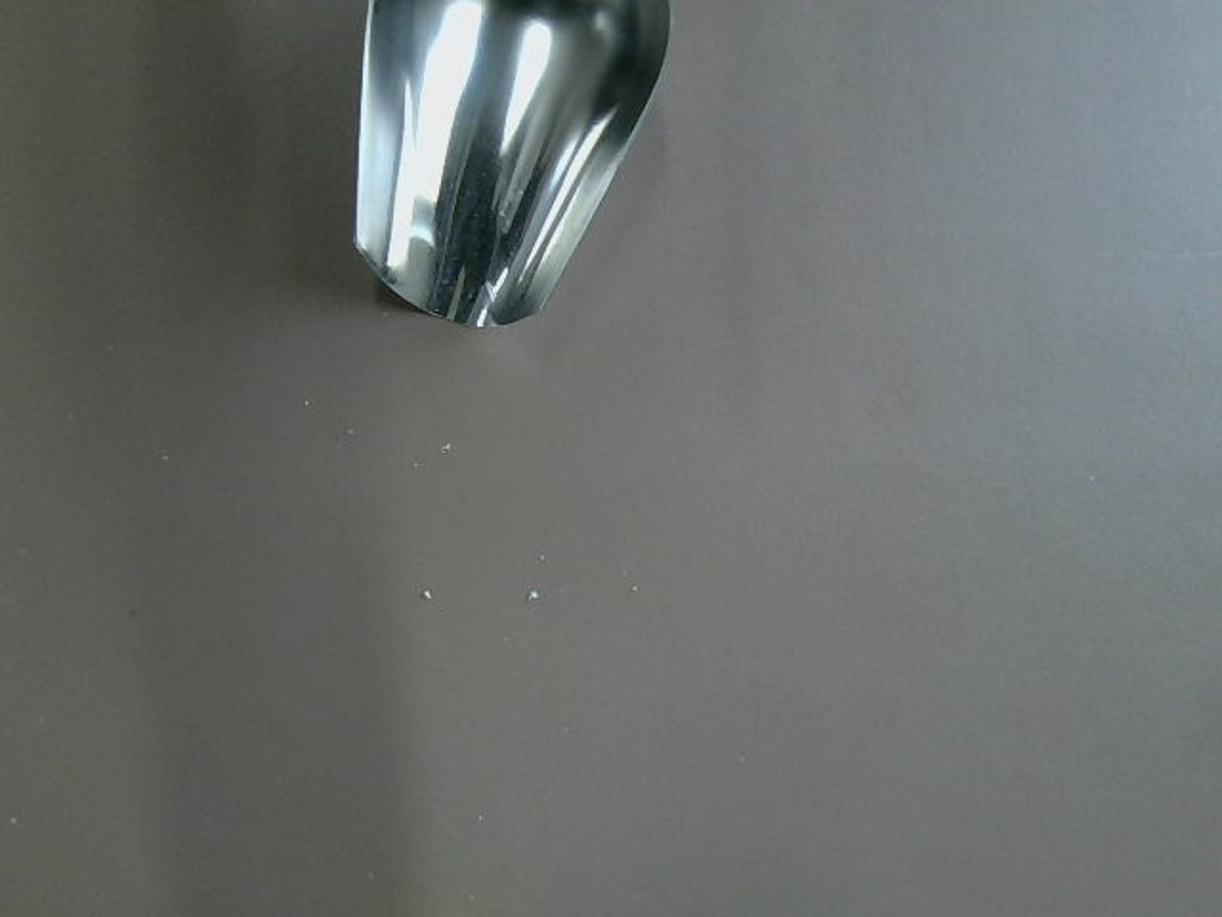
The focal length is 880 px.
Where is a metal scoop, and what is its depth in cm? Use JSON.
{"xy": [503, 106], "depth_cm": 29.9}
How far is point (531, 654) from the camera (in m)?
0.331
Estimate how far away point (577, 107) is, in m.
0.296
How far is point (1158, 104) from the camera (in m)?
0.336
